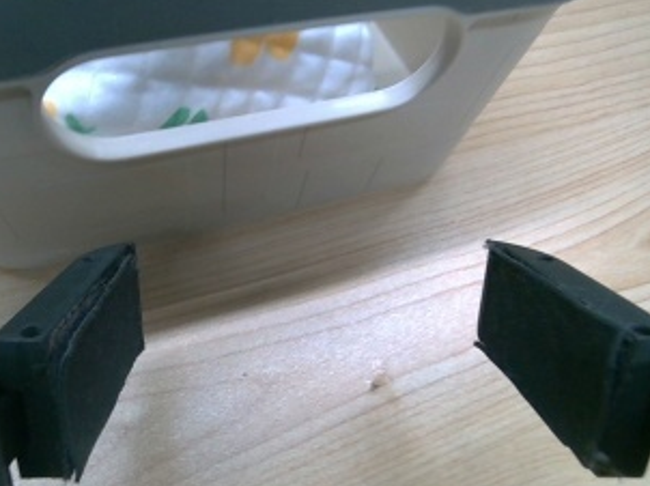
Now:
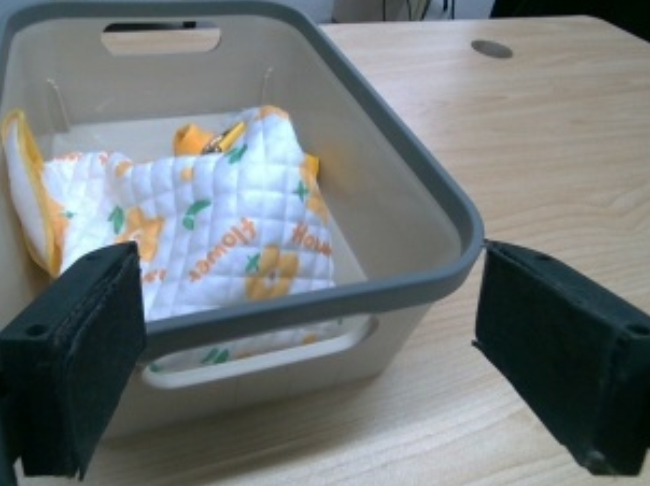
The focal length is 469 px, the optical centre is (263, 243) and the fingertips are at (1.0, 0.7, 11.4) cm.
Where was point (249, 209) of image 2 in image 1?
out of view
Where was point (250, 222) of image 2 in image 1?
out of view
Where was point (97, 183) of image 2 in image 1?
out of view
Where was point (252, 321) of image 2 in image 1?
out of view
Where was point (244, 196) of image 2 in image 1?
out of view
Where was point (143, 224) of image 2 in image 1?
out of view
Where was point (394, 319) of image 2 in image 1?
[485, 45]
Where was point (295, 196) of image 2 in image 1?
out of view
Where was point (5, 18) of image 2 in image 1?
out of view
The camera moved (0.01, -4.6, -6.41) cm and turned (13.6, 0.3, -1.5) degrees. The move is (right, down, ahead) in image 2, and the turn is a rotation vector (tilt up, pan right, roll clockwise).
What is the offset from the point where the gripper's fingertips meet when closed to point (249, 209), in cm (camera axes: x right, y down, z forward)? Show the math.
Same point in image 1: out of view, so can't triangulate
Depth ≈ 18.2 cm
Right of the camera = (x - centre x) · depth / focal length = (249 - 263) · 18.2 / 469 = -0.5 cm
Down from the camera = (y - centre y) · depth / focal length = (209 - 243) · 18.2 / 469 = -1.3 cm
From the fingertips = (right, down, depth) - fingertips = (-0.5, -1.3, 18.2) - (1.0, 0.7, 11.4) = (-1.5, -2.0, 6.8) cm
If I closed now, would that point be between the fingertips? no
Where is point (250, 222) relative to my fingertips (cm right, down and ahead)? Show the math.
Same point in image 1: out of view, so can't triangulate
Depth ≈ 18.1 cm
Right of the camera = (x - centre x) · depth / focal length = (250 - 263) · 18.1 / 469 = -0.5 cm
Down from the camera = (y - centre y) · depth / focal length = (222 - 243) · 18.1 / 469 = -0.8 cm
From the fingertips = (right, down, depth) - fingertips = (-0.5, -0.8, 18.1) - (1.0, 0.7, 11.4) = (-1.5, -1.5, 6.7) cm
If I closed now, would that point be between the fingertips? no
